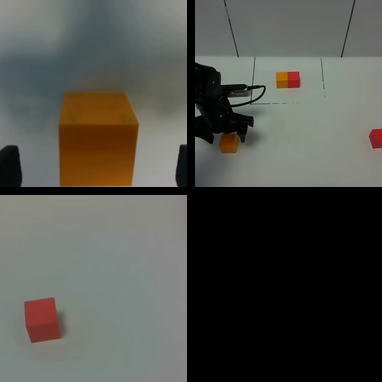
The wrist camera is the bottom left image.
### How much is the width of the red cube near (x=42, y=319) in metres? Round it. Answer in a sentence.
To fit around the red cube near (x=42, y=319), the fingers should spread 0.04 meters.

